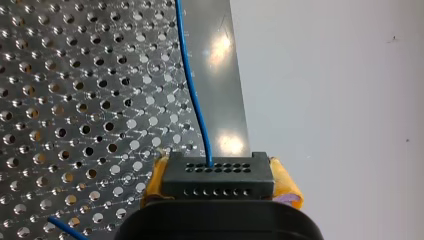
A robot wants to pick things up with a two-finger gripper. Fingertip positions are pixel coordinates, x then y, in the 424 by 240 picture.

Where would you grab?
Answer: [[166, 50], [196, 48]]

